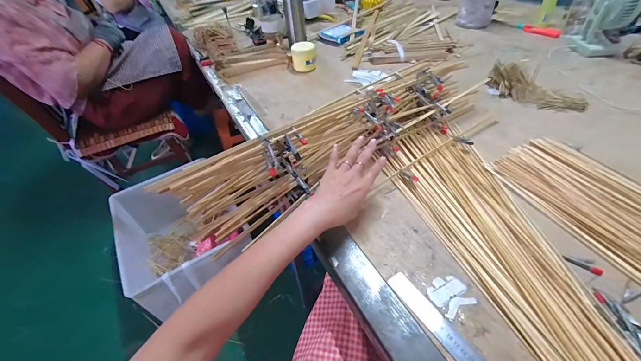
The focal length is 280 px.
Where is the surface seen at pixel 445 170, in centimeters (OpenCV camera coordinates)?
(25.2, -1.9, 56.4)

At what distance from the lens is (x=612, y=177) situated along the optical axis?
1.600ft

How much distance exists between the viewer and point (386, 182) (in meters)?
0.553

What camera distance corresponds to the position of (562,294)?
1.207 ft

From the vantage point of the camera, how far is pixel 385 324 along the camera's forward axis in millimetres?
370

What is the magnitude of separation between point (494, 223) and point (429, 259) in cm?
12.9

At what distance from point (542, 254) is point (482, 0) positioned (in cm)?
113.7

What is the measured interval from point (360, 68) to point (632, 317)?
0.885 meters

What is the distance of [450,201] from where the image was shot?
0.506m

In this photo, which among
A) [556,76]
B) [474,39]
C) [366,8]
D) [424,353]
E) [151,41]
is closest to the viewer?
[424,353]

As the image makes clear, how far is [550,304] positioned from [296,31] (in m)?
1.149

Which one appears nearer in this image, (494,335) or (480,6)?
(494,335)

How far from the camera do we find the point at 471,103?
0.757 metres

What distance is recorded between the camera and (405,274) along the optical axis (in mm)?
421

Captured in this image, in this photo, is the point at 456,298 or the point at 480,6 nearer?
the point at 456,298

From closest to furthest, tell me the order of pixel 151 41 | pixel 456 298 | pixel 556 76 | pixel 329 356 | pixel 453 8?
pixel 456 298
pixel 329 356
pixel 556 76
pixel 151 41
pixel 453 8

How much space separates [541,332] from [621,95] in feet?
2.465

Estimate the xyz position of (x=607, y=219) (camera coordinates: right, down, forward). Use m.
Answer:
(0.448, 0.060, 0.437)

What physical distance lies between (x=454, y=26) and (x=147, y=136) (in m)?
1.423

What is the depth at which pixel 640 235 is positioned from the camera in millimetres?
413

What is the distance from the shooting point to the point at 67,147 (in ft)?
3.810

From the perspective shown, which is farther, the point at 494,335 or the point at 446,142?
the point at 446,142

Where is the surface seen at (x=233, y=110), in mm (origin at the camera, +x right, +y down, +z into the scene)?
(-254, -203, 815)
